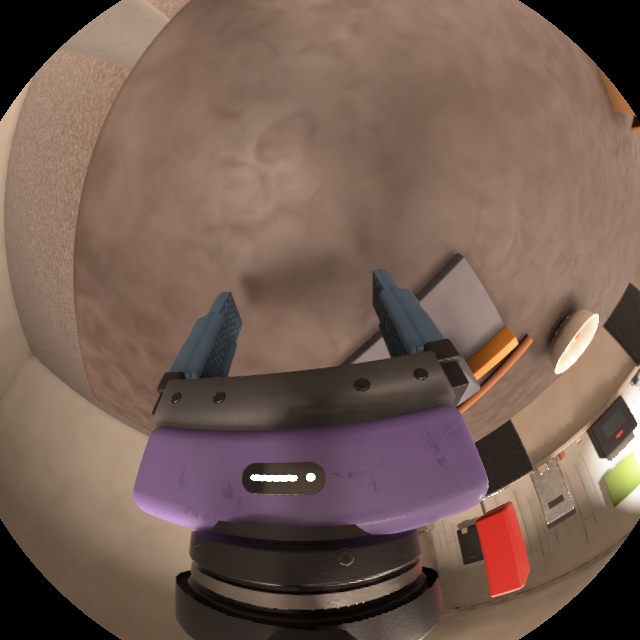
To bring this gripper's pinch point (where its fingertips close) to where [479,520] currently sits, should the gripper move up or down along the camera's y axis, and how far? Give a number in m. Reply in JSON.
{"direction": "down", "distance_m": 0.149}

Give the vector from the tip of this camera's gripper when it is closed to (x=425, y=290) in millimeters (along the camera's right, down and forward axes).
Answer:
(102, -10, 28)

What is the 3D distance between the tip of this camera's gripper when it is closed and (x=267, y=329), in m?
0.067

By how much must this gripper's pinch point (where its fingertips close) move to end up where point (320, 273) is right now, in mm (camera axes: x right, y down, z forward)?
(12, -21, 22)

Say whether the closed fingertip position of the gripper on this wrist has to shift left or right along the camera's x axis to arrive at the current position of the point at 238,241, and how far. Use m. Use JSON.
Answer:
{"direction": "left", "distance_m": 0.049}

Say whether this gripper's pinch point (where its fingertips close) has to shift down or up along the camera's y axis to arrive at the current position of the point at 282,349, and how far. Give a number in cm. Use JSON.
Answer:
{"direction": "down", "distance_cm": 4.4}

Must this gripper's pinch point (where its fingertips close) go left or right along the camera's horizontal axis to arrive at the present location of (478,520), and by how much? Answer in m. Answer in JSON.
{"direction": "right", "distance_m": 0.118}

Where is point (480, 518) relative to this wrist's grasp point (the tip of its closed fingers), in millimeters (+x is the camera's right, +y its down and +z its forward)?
(119, 148, -70)

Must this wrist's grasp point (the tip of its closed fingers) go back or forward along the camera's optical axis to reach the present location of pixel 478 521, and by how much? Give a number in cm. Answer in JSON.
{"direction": "back", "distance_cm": 7.1}

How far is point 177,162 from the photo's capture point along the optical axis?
0.368ft

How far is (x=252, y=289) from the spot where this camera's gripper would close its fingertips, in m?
0.052

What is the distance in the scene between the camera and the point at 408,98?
0.308 ft

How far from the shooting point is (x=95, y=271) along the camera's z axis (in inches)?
5.86

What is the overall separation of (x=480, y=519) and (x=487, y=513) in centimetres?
1.1

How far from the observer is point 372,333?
213mm

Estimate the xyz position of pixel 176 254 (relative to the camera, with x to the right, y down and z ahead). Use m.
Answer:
(-0.117, -0.053, 0.154)

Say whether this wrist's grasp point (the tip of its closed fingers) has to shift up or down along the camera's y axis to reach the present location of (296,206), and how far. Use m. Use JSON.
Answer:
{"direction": "up", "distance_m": 0.063}

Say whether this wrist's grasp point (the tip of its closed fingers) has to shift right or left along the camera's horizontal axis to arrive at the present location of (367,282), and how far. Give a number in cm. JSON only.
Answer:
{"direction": "right", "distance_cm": 5.0}
